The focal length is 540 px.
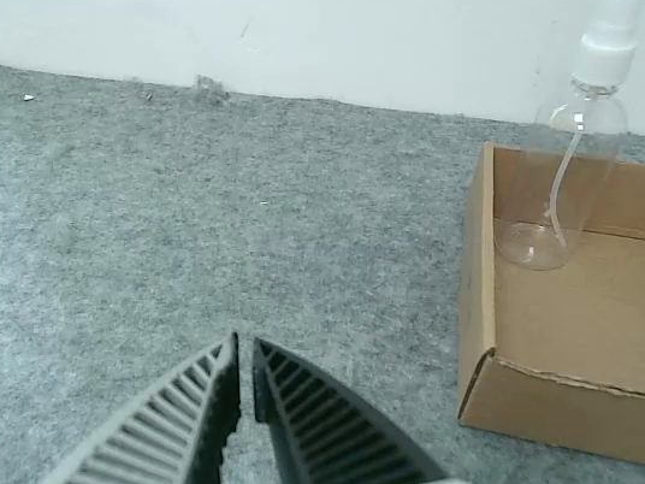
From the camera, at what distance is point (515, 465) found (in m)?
0.229

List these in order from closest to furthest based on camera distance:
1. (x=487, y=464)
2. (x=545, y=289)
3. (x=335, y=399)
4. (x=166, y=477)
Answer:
(x=166, y=477), (x=335, y=399), (x=487, y=464), (x=545, y=289)

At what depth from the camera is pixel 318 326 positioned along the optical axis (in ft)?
0.923

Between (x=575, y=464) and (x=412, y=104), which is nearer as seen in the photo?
(x=575, y=464)

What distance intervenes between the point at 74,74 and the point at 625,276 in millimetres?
472

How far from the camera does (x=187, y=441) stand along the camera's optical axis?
0.295 feet

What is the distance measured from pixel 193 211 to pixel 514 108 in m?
0.270

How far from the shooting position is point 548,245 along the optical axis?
0.311 metres

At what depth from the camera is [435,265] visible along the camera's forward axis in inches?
12.54

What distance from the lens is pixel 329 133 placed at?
0.426 meters

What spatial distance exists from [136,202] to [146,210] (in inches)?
0.43

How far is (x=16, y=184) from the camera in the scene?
0.367m

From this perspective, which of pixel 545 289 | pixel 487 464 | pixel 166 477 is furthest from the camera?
pixel 545 289

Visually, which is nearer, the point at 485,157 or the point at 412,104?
the point at 485,157

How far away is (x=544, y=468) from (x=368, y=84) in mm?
322

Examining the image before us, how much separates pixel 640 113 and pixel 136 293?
0.393 metres

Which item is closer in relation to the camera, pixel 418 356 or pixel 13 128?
pixel 418 356

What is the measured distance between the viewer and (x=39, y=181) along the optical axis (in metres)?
0.372

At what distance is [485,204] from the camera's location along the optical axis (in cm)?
27.3

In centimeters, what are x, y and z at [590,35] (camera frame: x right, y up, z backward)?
(11.6, 9.0, -24.6)

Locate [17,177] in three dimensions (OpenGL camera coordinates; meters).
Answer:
(-0.214, 0.045, -0.375)

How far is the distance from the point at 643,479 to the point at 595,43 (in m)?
0.184

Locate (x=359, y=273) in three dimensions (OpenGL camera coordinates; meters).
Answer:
(0.021, -0.018, -0.312)
